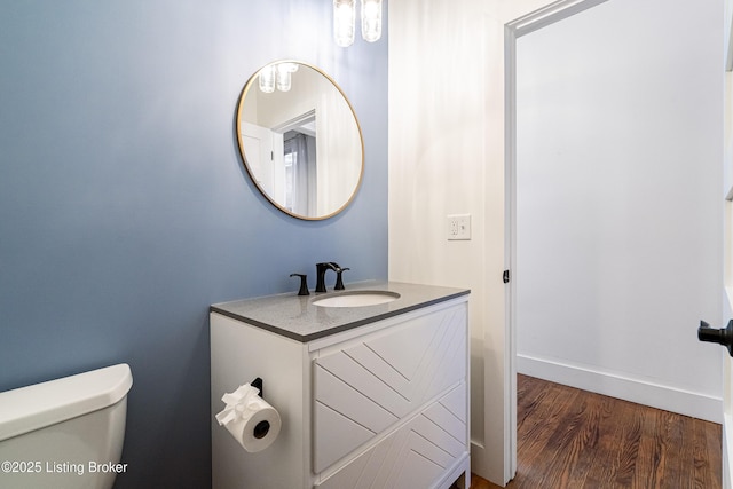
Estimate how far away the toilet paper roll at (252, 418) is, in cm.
78.5
